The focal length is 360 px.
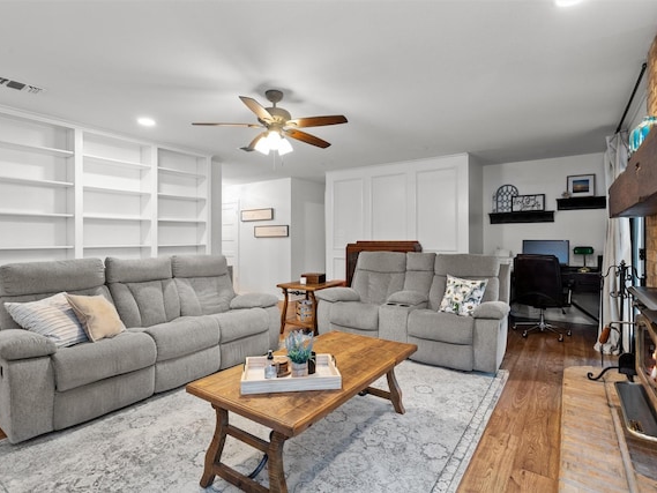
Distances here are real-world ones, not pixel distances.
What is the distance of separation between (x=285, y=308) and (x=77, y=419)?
9.25 ft

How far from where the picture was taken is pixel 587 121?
12.3 ft

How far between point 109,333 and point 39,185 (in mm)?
2063

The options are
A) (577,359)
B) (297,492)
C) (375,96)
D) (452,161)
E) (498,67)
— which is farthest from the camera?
(452,161)

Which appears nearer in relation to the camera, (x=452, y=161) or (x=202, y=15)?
(x=202, y=15)

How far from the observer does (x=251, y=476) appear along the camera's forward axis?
5.99 ft

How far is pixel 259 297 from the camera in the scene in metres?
3.80

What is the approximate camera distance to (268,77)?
269 cm

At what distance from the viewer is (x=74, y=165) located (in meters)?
3.75

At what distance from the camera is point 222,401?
172 centimetres

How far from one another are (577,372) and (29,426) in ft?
11.8

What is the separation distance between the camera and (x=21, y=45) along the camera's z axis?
2.25 meters

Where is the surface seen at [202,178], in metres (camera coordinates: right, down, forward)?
(-1.78, -0.96, 5.12)

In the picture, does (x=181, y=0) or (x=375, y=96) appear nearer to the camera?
(x=181, y=0)

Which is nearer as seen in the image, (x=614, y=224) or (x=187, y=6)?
(x=187, y=6)

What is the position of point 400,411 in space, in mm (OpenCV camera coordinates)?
(490, 1131, 2502)

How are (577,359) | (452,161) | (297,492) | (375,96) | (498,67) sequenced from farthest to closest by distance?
1. (452,161)
2. (577,359)
3. (375,96)
4. (498,67)
5. (297,492)

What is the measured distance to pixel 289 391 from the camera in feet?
5.99

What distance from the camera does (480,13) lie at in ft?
6.43

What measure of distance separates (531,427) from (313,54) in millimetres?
2783

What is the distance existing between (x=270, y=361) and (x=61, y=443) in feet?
4.47

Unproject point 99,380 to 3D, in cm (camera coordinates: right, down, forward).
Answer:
(-152, 89, 241)

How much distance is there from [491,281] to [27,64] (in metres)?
4.24
